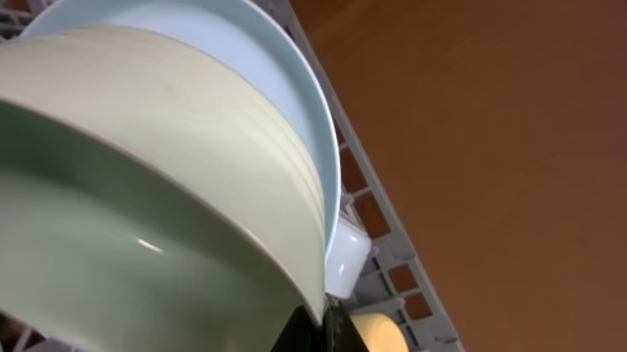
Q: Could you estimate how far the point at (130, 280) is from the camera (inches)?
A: 5.9 in.
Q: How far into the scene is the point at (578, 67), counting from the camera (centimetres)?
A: 49.8 cm.
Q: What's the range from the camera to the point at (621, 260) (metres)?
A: 0.499 m.
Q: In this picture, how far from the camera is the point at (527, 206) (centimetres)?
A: 54.0 cm.
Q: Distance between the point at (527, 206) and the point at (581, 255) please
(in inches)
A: 3.4 in.
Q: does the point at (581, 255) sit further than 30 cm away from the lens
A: Yes.
